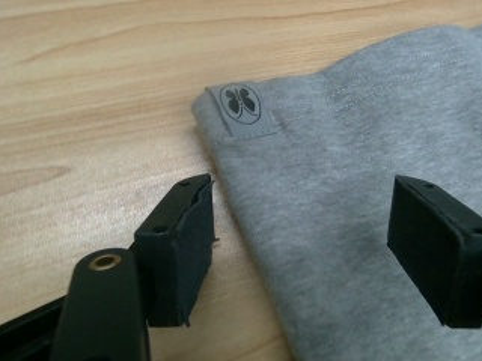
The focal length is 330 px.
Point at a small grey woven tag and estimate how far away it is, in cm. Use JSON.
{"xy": [237, 97], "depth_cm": 11.8}
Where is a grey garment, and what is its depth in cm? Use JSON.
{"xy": [452, 107], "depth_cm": 14.2}
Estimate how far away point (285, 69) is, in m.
0.136
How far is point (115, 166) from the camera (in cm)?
11.1
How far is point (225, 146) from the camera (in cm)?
11.5
